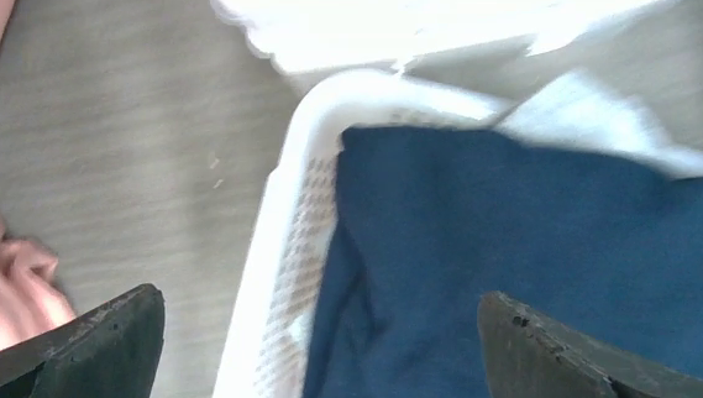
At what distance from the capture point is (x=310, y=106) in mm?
281

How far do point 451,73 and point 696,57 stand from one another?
0.532ft

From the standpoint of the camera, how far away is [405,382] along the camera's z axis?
261 mm

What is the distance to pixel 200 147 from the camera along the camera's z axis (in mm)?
391

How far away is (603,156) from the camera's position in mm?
237

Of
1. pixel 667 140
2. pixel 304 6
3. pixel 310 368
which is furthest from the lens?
pixel 667 140

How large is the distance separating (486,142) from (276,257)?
12.6cm

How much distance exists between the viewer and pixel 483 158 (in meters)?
0.24

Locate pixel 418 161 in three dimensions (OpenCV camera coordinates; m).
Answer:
(0.030, -0.017, 0.243)

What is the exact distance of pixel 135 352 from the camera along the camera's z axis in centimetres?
12.0

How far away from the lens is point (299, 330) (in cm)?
32.0

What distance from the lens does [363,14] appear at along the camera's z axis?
0.25 m

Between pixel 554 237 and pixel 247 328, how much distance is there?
16.6 centimetres

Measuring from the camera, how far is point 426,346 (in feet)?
0.84

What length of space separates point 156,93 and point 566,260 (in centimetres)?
30.1

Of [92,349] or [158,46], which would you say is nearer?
[92,349]

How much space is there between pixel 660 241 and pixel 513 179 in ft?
0.23

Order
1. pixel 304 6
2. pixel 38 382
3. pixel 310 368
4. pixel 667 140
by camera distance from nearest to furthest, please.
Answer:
pixel 38 382 → pixel 304 6 → pixel 310 368 → pixel 667 140

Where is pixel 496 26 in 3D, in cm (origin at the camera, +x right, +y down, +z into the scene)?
(7.9, -9.4, 30.4)

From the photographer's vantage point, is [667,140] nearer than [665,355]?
No

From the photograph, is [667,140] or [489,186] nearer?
[489,186]

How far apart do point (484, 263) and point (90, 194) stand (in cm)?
30.2

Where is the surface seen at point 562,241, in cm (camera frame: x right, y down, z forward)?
(9.2, 1.9, 23.7)
